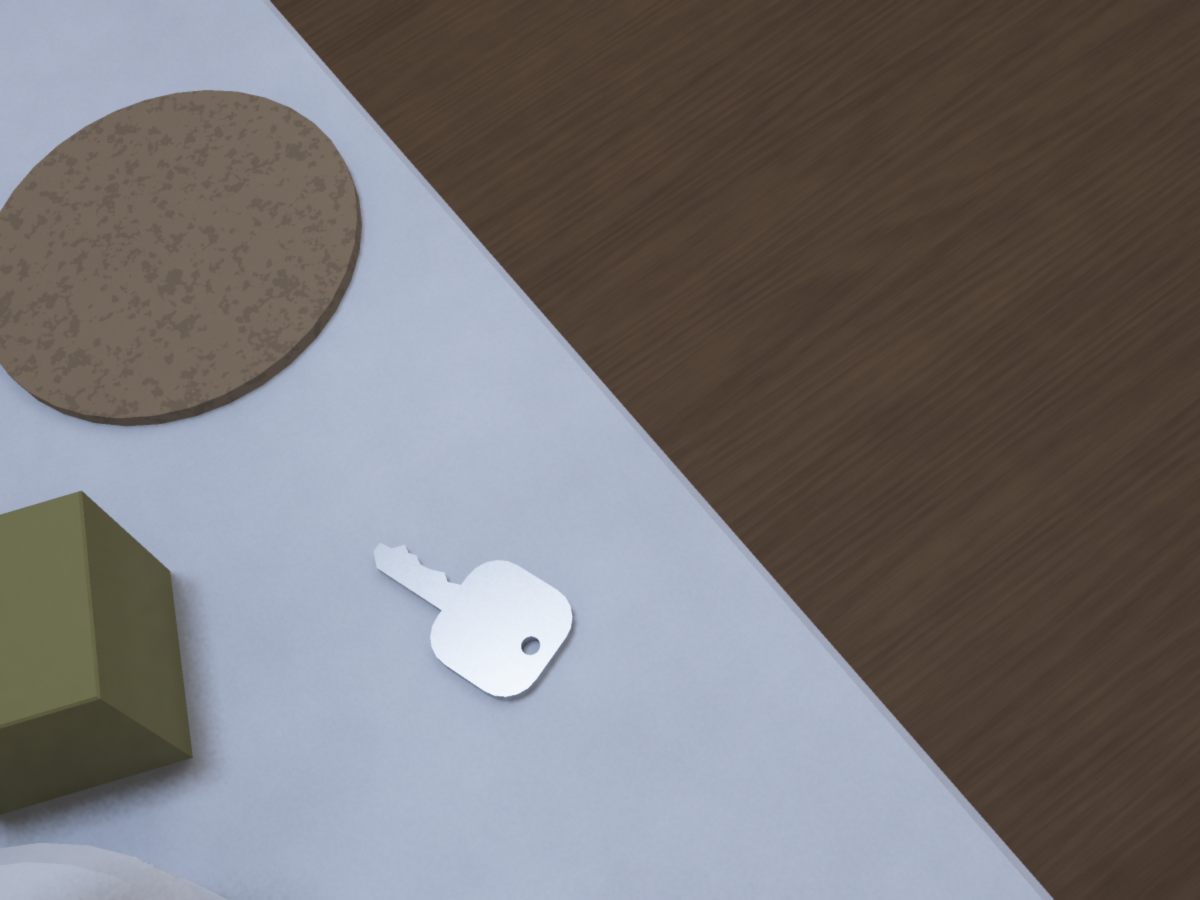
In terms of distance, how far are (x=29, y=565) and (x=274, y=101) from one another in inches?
5.75

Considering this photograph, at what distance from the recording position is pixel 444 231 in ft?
1.082

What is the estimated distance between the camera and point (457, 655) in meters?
0.278

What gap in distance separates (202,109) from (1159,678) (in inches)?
39.48

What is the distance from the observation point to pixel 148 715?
10.31 inches

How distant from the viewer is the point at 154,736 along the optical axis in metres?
0.264

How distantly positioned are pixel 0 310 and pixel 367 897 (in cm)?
16.9

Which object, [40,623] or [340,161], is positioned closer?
[40,623]

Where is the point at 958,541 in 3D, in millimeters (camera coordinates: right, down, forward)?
(313, 80, 1214)

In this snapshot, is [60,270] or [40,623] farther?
[60,270]

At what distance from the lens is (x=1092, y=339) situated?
4.214 ft

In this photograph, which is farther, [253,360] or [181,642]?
[253,360]

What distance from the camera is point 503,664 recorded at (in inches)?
10.87

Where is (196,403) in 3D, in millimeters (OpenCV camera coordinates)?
(-91, -10, 312)

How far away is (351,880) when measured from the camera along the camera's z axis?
264 mm

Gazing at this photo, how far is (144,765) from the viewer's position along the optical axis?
0.276 metres

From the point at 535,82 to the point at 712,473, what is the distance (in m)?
0.514

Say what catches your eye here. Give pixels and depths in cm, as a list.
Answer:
- coaster (174, 257): 33.2 cm
